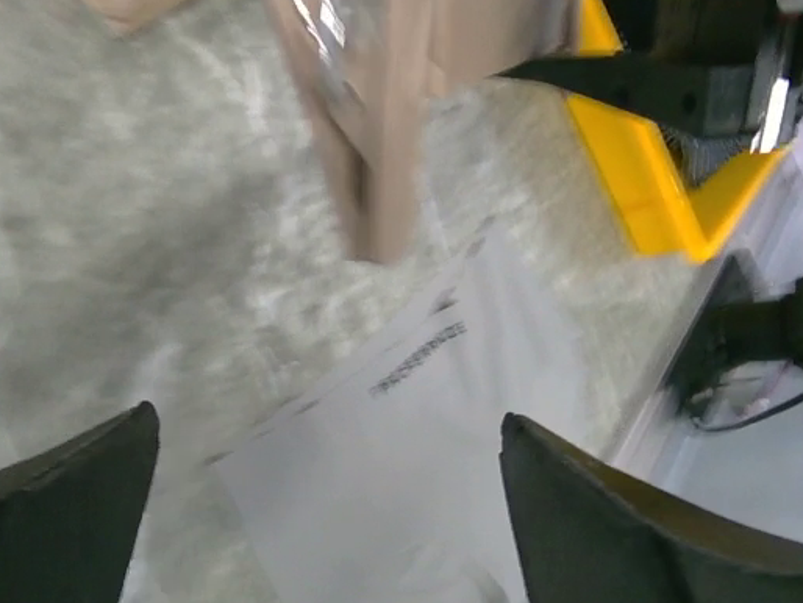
Which thirds line could the yellow bin at pixel (669, 216) reach without crossing the centre of the frame: left or right?

right

Which way should the yellow bin at pixel (669, 216) slide to reach the farther side edge of the photo, left or right?

left

